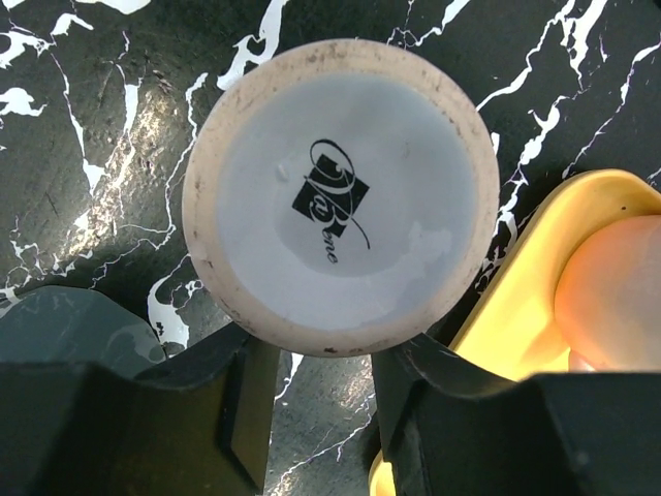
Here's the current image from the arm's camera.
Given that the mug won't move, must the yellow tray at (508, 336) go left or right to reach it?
left
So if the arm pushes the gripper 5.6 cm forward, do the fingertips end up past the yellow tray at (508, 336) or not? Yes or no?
yes
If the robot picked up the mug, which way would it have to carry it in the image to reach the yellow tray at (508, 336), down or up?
down
